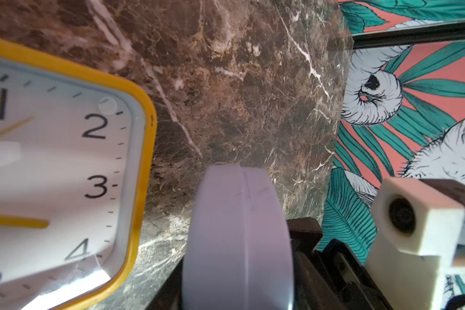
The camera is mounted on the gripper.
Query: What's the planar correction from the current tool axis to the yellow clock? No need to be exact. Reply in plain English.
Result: To aim the arm at the yellow clock, jog it 3 inches to the left and 2 inches up.
